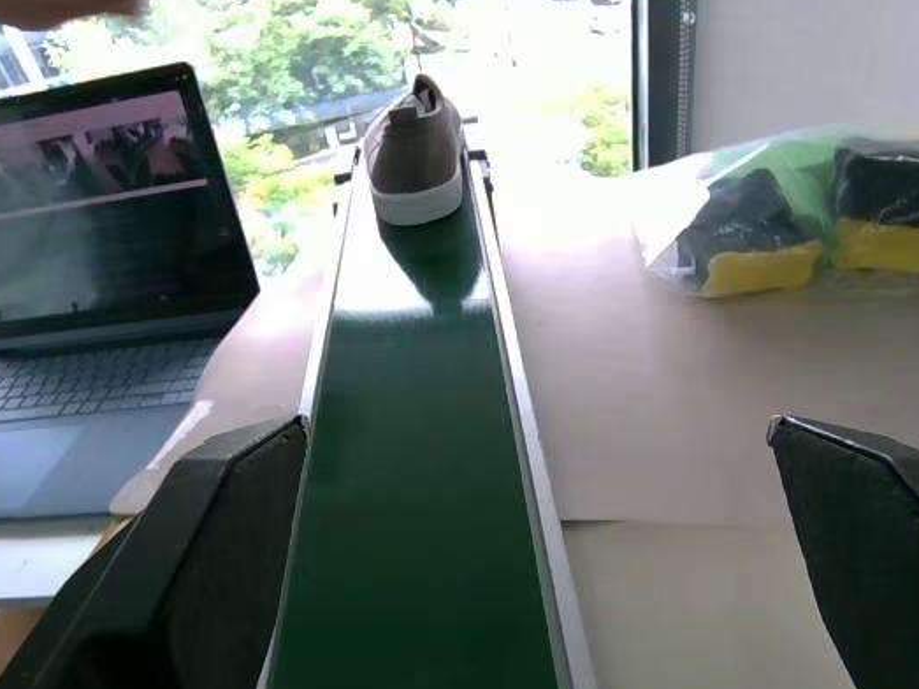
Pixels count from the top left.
The shoe is roughly 58 millimeters across.
